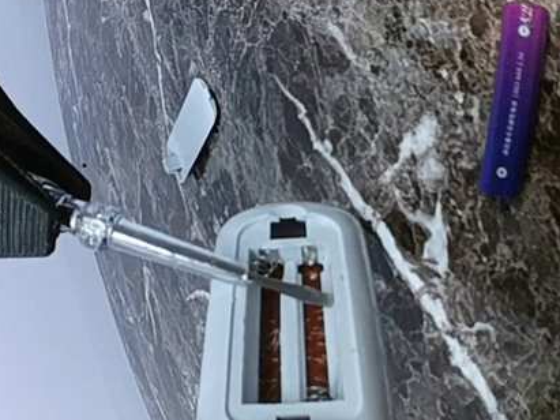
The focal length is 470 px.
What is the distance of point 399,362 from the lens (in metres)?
0.146

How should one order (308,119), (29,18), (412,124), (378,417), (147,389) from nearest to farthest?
1. (378,417)
2. (412,124)
3. (308,119)
4. (147,389)
5. (29,18)

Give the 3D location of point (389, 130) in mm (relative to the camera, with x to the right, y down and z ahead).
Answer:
(31, -23, 131)

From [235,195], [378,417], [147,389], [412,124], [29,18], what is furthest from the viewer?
[29,18]

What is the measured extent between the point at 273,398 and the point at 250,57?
13.4 cm

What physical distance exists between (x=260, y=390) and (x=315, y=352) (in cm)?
1.5

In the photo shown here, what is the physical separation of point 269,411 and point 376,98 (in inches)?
3.55

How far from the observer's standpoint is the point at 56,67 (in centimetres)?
58.0

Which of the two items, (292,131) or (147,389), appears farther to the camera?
(147,389)

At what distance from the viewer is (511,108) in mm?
89

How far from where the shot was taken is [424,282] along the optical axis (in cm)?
13.2

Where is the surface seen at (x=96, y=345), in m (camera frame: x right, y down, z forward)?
(-0.234, 0.172, 0.547)

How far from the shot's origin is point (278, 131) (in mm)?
177

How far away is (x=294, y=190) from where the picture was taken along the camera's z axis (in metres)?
0.175

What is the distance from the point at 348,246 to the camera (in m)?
0.123

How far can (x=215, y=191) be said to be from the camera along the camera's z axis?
23.0 cm

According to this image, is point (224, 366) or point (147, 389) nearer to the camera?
point (224, 366)

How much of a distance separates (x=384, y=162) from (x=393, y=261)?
0.030 metres

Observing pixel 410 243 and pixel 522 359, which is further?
pixel 410 243

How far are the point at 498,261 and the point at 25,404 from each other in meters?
0.573

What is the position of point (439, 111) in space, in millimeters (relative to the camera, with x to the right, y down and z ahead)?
(41, -26, 115)

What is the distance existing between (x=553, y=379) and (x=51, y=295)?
1.893ft

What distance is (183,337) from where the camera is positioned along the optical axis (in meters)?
0.328
